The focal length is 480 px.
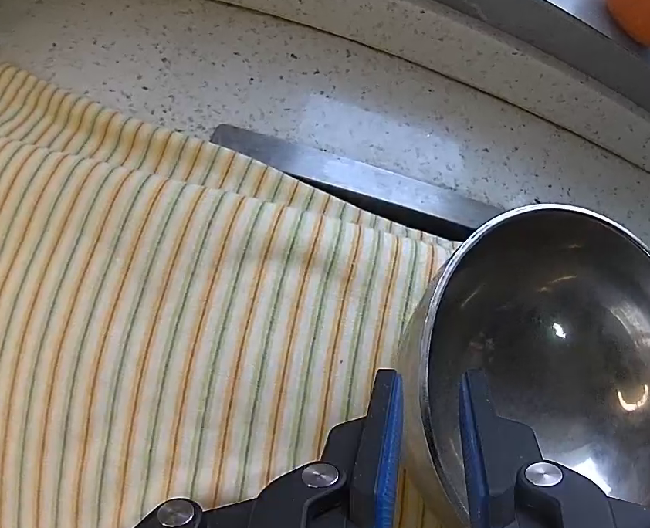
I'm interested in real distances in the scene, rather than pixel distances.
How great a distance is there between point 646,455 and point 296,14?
0.316 metres

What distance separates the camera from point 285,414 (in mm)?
181

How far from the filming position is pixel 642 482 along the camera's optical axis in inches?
5.63

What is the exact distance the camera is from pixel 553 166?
0.308 m

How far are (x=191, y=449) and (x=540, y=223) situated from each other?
157 mm

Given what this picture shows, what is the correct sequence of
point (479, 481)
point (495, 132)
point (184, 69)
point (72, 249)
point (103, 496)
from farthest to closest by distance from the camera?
point (495, 132) > point (184, 69) > point (72, 249) > point (103, 496) > point (479, 481)

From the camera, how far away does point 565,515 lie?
0.058 metres

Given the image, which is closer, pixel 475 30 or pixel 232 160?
pixel 232 160

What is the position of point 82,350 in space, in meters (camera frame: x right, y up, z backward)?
(-0.099, -0.033, -0.170)

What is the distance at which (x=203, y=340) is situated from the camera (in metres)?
0.184

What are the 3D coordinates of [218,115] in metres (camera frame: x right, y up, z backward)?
(-0.063, 0.082, -0.256)

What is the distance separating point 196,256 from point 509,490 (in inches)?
6.20

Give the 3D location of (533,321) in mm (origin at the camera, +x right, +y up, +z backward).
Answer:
(79, -22, -167)

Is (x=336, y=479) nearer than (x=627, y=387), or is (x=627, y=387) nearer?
(x=336, y=479)

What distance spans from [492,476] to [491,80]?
294 millimetres

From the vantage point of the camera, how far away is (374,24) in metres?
0.280

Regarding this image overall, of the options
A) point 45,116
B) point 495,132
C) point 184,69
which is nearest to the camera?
point 45,116

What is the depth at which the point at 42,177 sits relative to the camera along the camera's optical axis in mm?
189

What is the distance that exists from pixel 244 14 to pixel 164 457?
264 mm

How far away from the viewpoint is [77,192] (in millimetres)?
191

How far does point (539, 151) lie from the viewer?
1.013 ft

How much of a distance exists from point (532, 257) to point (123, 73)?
24.5 centimetres

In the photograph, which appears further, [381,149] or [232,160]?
[381,149]
